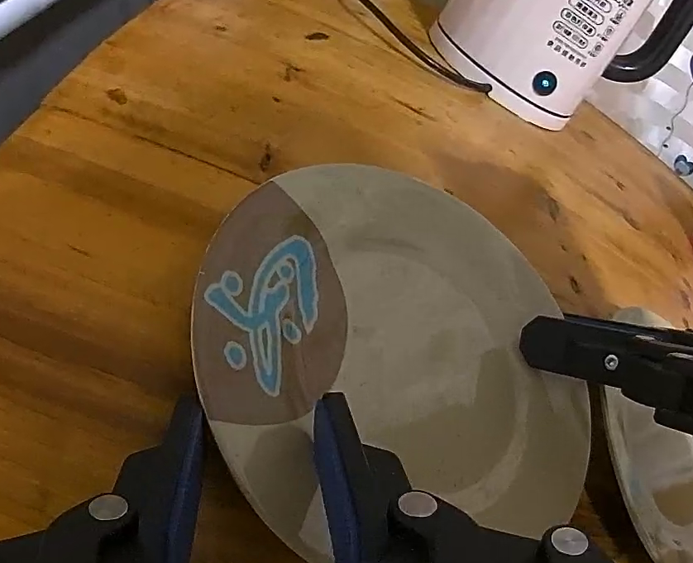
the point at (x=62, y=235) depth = 15 cm
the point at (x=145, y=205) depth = 17 cm
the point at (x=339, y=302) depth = 16 cm
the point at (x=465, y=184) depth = 27 cm
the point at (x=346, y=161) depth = 23 cm
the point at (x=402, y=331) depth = 17 cm
